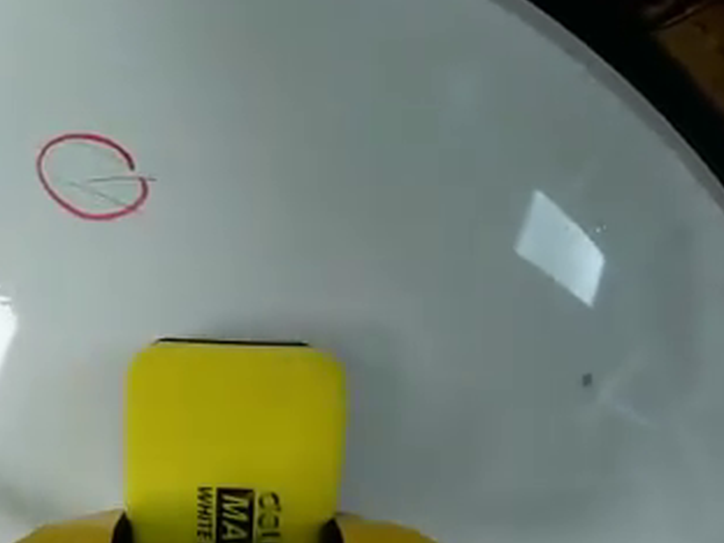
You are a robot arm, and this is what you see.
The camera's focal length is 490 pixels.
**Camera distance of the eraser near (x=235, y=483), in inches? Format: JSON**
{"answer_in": 4.0}

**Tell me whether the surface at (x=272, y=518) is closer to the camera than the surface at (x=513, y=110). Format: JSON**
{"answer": true}

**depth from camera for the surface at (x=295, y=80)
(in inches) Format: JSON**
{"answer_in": 6.0}

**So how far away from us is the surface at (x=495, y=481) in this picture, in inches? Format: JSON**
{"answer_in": 6.2}

